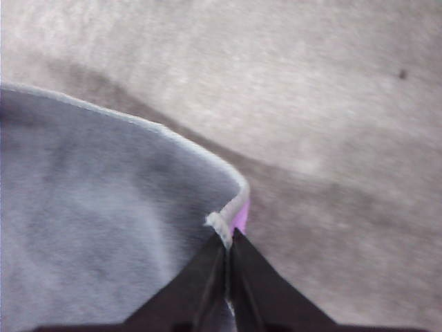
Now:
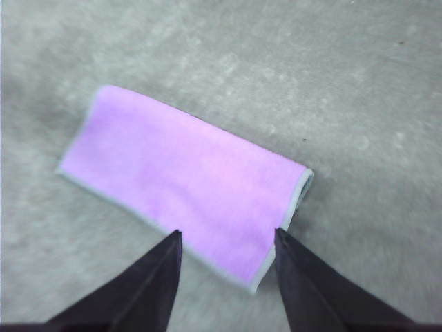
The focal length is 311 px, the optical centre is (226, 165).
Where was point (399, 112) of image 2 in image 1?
[395, 290]
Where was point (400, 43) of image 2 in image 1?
[401, 78]
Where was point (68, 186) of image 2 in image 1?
out of view
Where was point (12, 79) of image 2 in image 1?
out of view
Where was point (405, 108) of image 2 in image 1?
[410, 280]
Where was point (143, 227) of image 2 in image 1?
out of view
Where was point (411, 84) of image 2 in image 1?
[426, 207]
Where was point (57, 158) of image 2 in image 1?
out of view
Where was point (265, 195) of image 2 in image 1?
out of view
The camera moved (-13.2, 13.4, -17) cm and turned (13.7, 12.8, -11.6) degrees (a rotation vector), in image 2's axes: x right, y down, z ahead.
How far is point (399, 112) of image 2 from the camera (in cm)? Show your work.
Match in image 1: (395, 290)
Lens distortion: small
Without the rotation = (395, 290) rotated by (-13.7, -12.8, 11.6) degrees = (294, 399)
Disparity in y = 399 - 112 = 287 px
Pixels from centre = 399 - 165 = 234 px
Depth = (focal length × move down - pixels from centre × move ahead) / disparity = (311 × 13.4 - 234 × (-17)) / 287 = (4167.4 - (-3978)) / 287 = 8145.4 / 287 = 28.4 cm
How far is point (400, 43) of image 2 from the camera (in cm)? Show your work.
Match in image 1: (401, 78)
Lens distortion: small
Without the rotation = (401, 78) rotated by (-13.7, -12.8, 11.6) degrees = (321, 184)
Disparity in y = 184 - 43 = 141 px
Pixels from centre = 184 - 165 = 19 px
Depth = (focal length × move down - pixels from centre × move ahead) / disparity = (311 × 13.4 - 19 × (-17)) / 141 = (4167.4 - (-323)) / 141 = 4490.4 / 141 = 31.8 cm
